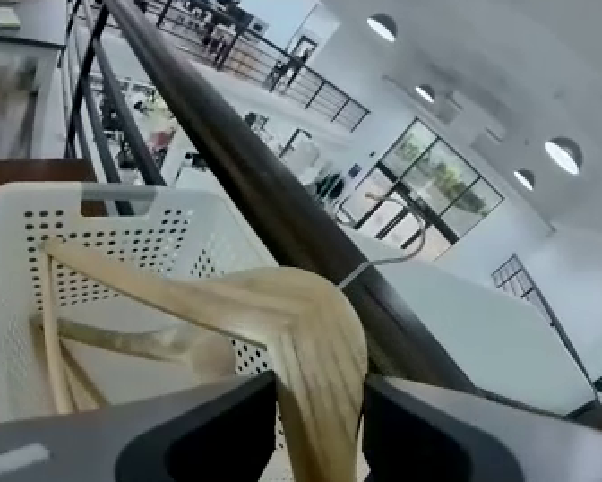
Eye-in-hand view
How much farther off is the point at (547, 47) than the point at (208, 128) in millimeters? Return JSON.
Answer: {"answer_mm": 1996}
Distance from camera: which is greater, the point at (545, 67) or the point at (146, 151)? Return JSON.
Answer: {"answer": "point at (545, 67)"}
Distance of the point at (217, 142) from the lens in millimeters? Return JSON.
Answer: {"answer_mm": 355}
